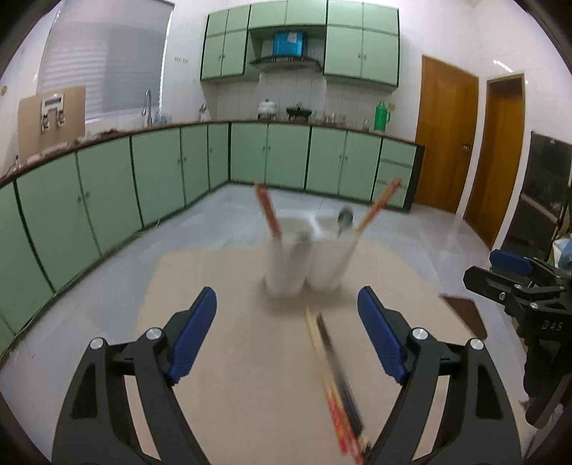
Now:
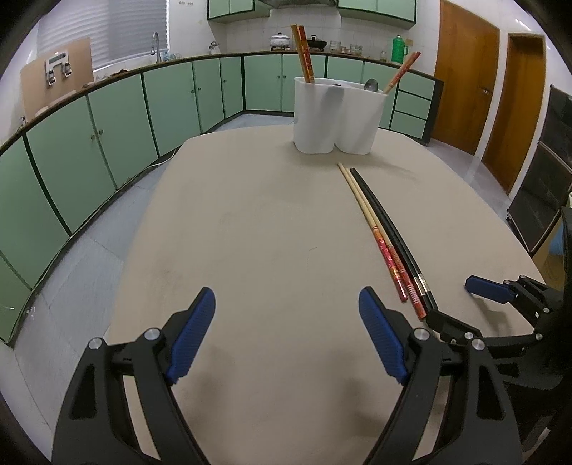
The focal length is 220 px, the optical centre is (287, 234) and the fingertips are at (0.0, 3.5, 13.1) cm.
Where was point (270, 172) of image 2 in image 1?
[237, 325]
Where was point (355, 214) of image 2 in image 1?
[313, 379]
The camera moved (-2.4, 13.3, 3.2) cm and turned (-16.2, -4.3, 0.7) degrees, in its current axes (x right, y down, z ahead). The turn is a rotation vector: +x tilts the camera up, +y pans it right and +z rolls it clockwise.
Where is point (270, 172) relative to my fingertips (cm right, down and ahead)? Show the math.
In image 1: (237, 325)
Lens distortion: too large to triangulate
Estimated depth ≈ 30.3 cm
Right of the camera ≈ -2.4 cm
Down from the camera ≈ -8.8 cm
Offset = (right, down, depth) - fingertips = (-2.4, -8.8, 30.3) - (0.0, 3.5, 13.1) = (-2.4, -12.3, 17.2) cm
Between the fingers? no
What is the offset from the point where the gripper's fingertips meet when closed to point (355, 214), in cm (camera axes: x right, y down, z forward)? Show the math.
In image 1: (313, 379)
Lens distortion: too large to triangulate
Estimated depth ≈ 24.3 cm
Right of the camera ≈ 7.8 cm
Down from the camera ≈ -2.4 cm
Offset = (right, down, depth) - fingertips = (7.8, -2.4, 24.3) - (0.0, 3.5, 13.1) = (7.8, -5.9, 11.2) cm
Between the fingers? no
